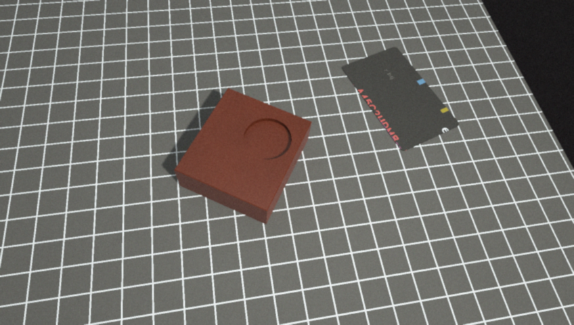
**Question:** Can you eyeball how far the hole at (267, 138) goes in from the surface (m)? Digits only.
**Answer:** 0.003

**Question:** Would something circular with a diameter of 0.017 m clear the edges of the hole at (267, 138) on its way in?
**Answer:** yes

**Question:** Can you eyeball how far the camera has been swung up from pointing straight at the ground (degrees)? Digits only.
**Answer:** 28

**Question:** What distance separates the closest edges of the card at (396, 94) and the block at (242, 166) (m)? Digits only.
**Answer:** 0.056

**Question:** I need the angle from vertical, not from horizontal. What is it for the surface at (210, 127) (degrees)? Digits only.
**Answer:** 90

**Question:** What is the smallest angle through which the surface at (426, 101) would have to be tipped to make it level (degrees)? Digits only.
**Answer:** 0

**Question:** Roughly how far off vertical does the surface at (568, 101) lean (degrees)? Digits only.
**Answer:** 0

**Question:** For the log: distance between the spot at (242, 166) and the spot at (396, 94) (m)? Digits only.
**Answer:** 0.140

